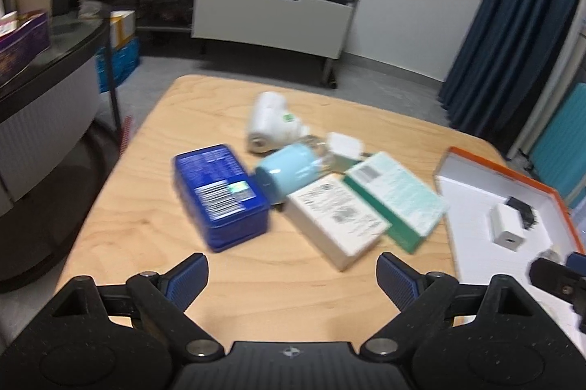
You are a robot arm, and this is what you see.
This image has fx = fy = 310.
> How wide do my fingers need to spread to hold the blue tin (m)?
Measured across, the blue tin comes to 0.056 metres.
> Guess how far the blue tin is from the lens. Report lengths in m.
The blue tin lies at roughly 0.215 metres from the camera.
